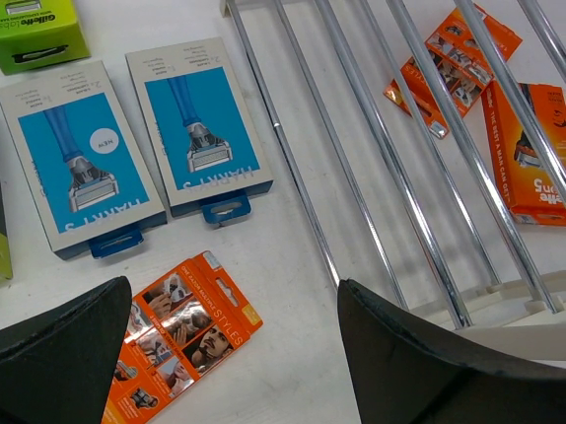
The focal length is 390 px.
Operator: The lime-green box @ (28, 35) would vanish from the frame earliest under a pan in which direction, right or left?
Robot: right
Operator: For a person standing where the camera is and facing the same way, which hand, right or left, is farther from the lime-green box @ (28, 35)?
Robot: right
